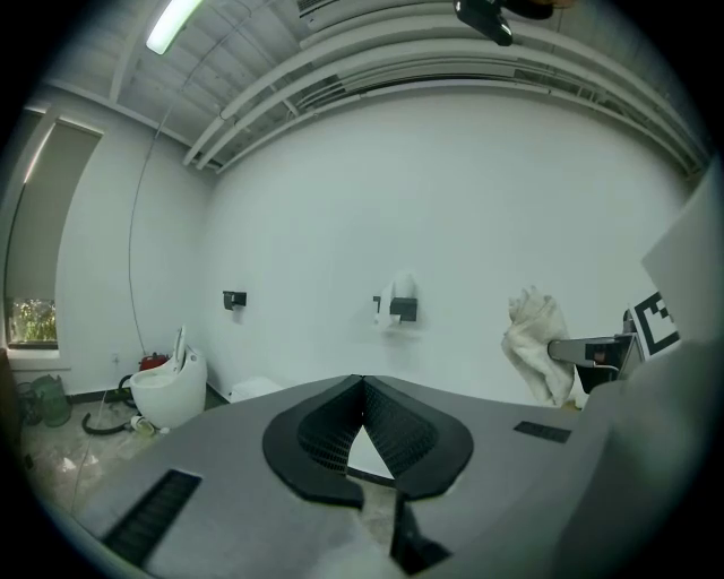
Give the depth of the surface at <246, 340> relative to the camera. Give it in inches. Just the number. 43.6
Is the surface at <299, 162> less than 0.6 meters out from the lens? no
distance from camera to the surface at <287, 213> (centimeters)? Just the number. 102.5
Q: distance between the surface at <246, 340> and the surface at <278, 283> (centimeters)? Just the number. 55.8
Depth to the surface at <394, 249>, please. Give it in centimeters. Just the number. 77.2
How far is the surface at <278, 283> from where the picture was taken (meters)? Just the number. 1.007
